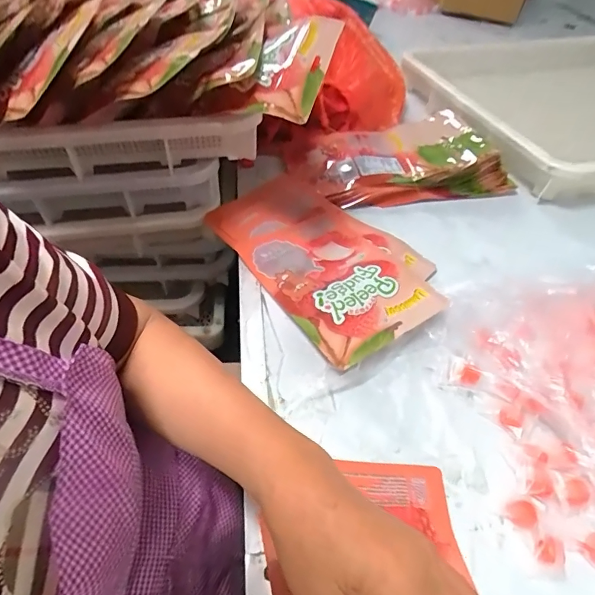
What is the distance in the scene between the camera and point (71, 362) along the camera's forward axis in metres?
0.239

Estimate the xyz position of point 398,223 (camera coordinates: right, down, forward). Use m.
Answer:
(0.145, -0.106, 0.607)

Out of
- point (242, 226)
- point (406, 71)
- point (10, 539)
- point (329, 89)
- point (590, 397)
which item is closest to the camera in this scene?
point (10, 539)

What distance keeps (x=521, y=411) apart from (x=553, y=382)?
0.042 metres

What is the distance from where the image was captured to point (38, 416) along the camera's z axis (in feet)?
0.704

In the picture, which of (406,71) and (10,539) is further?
(406,71)

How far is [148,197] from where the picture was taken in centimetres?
54.4

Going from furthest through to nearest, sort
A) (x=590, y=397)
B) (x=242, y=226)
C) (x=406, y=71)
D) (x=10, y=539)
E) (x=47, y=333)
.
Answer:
(x=406, y=71) → (x=242, y=226) → (x=590, y=397) → (x=47, y=333) → (x=10, y=539)

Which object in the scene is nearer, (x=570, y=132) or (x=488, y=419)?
(x=488, y=419)

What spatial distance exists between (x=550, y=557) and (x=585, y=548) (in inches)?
1.19

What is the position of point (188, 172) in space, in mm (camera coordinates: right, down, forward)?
(-130, -148, 502)

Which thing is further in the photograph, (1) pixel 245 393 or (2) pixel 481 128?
(2) pixel 481 128

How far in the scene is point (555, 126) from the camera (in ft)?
2.871

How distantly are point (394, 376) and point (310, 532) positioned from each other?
0.823 feet

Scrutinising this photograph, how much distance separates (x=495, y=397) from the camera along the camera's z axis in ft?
1.347

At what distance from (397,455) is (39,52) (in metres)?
0.493

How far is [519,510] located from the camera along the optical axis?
34.3 centimetres

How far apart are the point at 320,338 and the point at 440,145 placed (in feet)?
1.319

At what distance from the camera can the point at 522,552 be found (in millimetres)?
327

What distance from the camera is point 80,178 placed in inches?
18.91

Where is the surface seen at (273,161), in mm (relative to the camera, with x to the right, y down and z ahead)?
(-39, -221, 685)

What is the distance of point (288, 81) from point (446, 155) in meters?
0.304

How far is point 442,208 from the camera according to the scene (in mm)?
630
